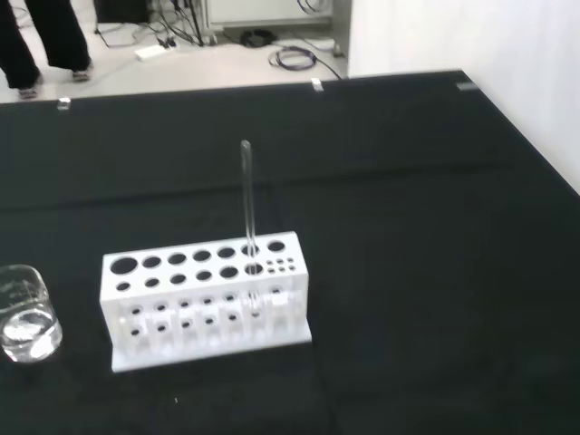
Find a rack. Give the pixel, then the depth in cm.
(207, 298), 64.8 cm

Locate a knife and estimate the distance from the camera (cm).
Not visible.

